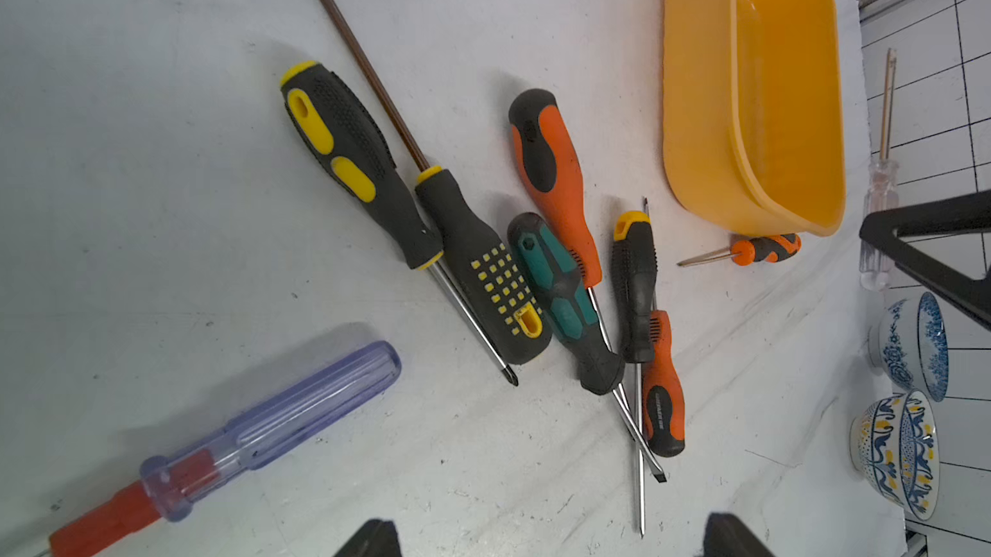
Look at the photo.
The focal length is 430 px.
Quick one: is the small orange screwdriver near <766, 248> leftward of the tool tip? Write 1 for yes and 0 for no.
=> 0
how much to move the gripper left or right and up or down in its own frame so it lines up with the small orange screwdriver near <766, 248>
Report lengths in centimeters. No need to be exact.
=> 19 cm right, 5 cm down
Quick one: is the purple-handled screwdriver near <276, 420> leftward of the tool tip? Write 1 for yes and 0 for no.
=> 1
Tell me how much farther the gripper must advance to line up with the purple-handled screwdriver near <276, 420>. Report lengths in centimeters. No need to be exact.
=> 5 cm
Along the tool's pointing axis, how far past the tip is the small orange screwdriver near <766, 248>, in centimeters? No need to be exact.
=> 27 cm
